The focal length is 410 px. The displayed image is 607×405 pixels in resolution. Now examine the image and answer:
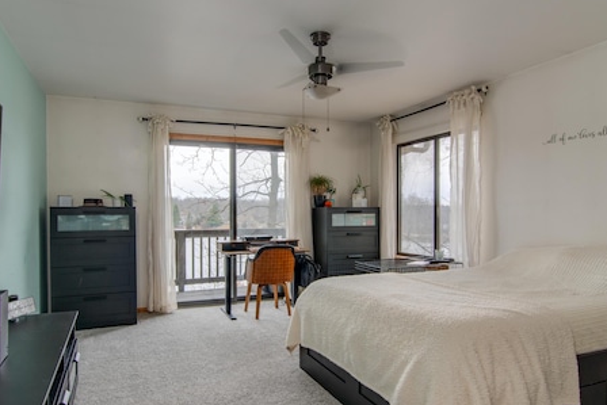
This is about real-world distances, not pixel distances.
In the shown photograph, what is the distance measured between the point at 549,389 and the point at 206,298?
14.3ft

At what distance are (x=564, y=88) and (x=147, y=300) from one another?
15.6ft

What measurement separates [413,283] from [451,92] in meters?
2.46

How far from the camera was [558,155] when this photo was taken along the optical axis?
11.1 feet

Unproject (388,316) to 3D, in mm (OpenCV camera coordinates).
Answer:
(434, 586, 2063)

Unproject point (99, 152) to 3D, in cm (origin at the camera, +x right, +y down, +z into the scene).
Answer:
(-235, -57, 469)

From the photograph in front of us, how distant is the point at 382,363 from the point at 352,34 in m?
2.24

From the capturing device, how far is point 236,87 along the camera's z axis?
4.24 m

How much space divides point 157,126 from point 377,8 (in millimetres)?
3126

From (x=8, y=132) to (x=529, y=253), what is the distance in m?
4.09

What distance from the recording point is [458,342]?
1.68 metres

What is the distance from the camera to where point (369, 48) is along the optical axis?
10.6 ft

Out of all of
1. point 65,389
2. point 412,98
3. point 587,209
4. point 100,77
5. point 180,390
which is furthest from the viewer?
point 412,98

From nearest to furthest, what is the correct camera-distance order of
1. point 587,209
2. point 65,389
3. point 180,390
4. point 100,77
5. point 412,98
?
point 65,389 < point 180,390 < point 587,209 < point 100,77 < point 412,98

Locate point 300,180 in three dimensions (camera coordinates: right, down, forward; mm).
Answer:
(-47, -283, 5425)

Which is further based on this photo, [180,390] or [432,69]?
[432,69]

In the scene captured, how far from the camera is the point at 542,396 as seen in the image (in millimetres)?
1738

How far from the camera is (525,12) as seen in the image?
264 centimetres

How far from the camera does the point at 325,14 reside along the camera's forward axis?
8.71ft

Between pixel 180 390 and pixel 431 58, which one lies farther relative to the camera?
pixel 431 58

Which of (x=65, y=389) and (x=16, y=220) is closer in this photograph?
(x=65, y=389)

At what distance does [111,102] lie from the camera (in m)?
4.76

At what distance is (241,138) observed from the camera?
17.5 feet
